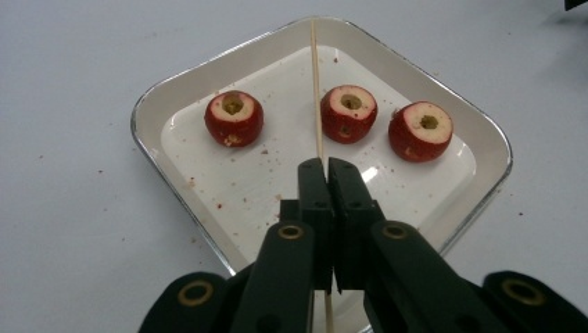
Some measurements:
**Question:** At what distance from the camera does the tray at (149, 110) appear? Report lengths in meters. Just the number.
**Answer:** 0.153

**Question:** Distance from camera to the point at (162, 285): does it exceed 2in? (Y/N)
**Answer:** Y

